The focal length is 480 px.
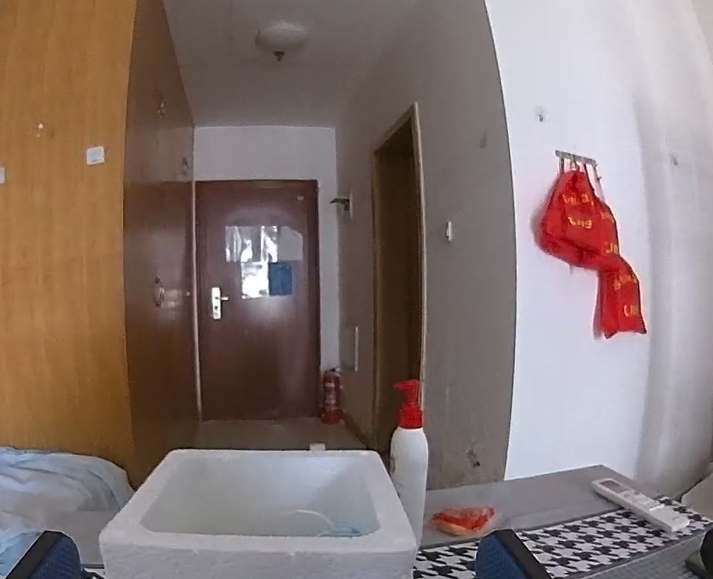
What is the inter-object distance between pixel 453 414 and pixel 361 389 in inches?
55.91

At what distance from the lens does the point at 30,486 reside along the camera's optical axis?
103.6cm

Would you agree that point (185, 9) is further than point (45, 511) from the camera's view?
Yes

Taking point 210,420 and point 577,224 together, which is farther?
point 210,420

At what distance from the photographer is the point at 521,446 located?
1.561 metres

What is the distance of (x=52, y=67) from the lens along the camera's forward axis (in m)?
1.293

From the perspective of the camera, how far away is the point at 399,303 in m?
3.004

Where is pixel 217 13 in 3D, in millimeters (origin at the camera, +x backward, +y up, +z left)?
(-2174, 1506, 644)

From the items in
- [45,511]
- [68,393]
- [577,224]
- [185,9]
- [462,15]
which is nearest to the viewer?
[45,511]

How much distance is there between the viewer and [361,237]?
11.160 ft

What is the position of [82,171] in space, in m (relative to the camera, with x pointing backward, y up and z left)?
(-1.323, 0.417, 0.837)

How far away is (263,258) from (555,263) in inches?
108.48

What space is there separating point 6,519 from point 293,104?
133.90 inches

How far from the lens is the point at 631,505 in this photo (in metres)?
0.567

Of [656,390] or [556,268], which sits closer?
[556,268]

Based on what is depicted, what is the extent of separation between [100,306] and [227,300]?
2529 millimetres

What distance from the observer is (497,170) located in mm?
1668

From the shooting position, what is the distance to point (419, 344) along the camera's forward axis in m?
2.420

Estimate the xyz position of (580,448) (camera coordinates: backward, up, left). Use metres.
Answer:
(-1.631, -0.553, -0.884)

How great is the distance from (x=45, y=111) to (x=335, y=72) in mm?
2118

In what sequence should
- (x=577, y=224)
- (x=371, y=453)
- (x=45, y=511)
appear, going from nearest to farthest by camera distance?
(x=371, y=453), (x=45, y=511), (x=577, y=224)

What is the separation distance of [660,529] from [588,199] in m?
1.266

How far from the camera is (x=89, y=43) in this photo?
1.327 metres
